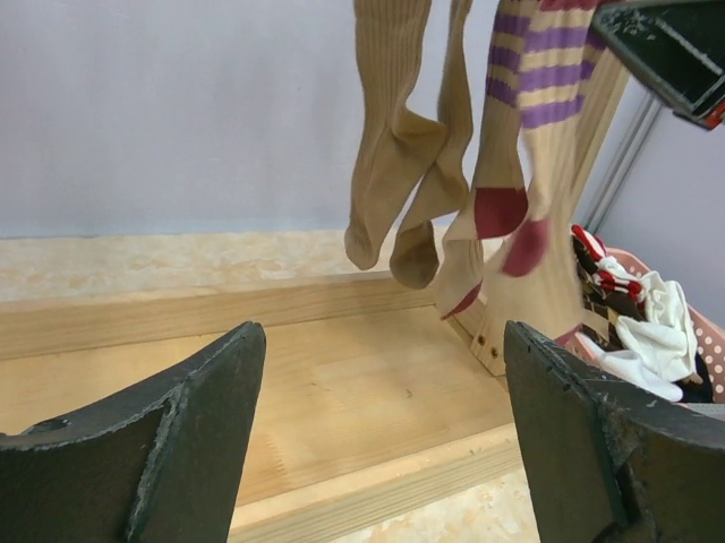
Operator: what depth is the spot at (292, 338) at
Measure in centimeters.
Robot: 49.4 cm
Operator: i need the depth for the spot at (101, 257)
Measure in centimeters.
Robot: 54.8 cm
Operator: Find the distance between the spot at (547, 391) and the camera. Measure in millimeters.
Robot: 109 mm
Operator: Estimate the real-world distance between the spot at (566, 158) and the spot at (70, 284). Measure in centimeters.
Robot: 47.2 cm
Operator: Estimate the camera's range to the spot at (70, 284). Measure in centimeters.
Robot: 50.0 cm
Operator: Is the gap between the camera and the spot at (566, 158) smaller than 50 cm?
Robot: yes
